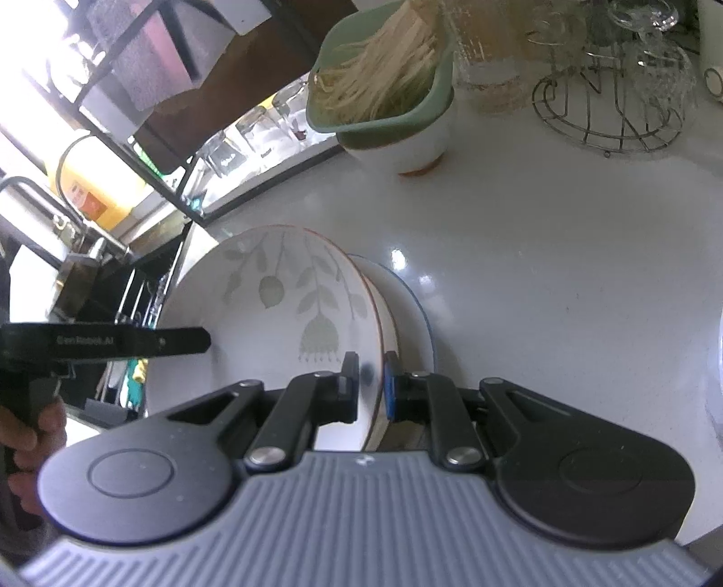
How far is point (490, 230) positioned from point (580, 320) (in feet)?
0.33

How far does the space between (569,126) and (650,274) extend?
0.17 meters

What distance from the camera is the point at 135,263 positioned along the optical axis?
60.9cm

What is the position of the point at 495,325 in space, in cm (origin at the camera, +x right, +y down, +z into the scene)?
(8.5, 3.2, 20.6)

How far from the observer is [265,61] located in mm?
314

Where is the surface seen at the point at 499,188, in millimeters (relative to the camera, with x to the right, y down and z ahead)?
(112, -75, 259)

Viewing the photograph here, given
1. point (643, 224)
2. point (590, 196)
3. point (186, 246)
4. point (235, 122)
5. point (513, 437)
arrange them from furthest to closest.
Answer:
1. point (186, 246)
2. point (235, 122)
3. point (590, 196)
4. point (643, 224)
5. point (513, 437)

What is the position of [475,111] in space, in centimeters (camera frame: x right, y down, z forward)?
(12.0, -18.3, 32.1)

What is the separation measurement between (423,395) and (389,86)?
0.23 metres

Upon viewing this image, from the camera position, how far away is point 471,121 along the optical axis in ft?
1.04

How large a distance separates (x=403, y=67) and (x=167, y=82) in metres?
0.28

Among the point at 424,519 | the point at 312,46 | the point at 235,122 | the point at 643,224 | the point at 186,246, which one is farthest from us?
the point at 186,246

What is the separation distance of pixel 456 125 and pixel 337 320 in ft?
0.86

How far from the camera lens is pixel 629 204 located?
194 mm

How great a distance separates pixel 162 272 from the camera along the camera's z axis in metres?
0.61

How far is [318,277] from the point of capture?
182 mm

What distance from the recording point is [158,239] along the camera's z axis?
1.878 ft

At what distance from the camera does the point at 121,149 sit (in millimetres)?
340

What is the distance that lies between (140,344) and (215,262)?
76 millimetres

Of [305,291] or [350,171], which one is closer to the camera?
[305,291]

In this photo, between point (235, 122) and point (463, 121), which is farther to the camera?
point (235, 122)

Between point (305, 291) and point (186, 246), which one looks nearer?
point (305, 291)

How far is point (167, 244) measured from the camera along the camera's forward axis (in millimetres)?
546
